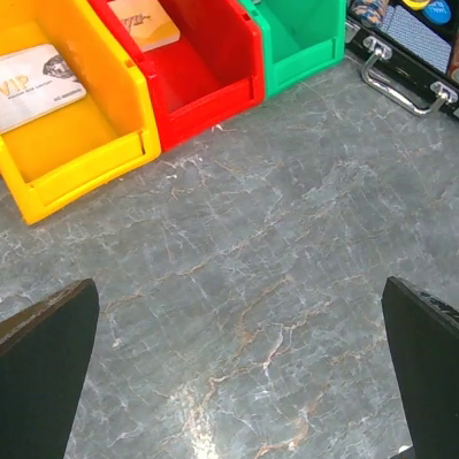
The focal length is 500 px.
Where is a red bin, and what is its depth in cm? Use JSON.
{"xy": [203, 71], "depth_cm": 48.3}
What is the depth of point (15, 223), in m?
0.373
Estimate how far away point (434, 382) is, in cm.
11.0
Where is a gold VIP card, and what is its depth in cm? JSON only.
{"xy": [23, 83], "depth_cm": 39.8}
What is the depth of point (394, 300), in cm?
13.9
